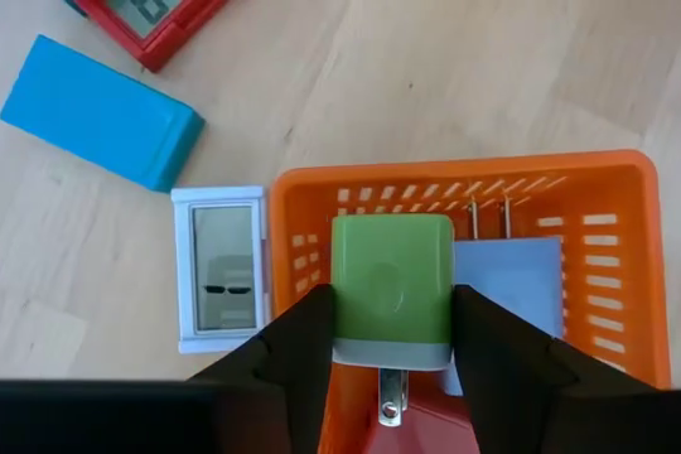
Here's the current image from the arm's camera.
Input: Tell me the coordinates of the small display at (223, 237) in the camera's frame of reference, where the axes are x forward, y left, z up, in cm.
Output: (15.8, 5.0, -0.3)
